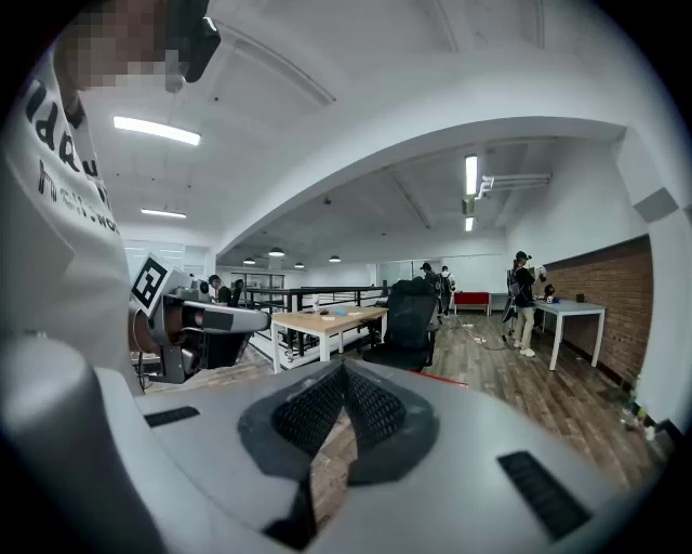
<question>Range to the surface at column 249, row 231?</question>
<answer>297 centimeters.</answer>
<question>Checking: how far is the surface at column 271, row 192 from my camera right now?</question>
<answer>230 centimeters.</answer>
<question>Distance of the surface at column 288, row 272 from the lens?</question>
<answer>647 centimeters.</answer>
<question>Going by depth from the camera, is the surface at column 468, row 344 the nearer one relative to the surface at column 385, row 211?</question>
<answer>Yep.</answer>
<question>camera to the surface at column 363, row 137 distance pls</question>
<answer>126 centimeters.</answer>
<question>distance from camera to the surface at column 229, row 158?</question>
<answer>189 centimeters.</answer>
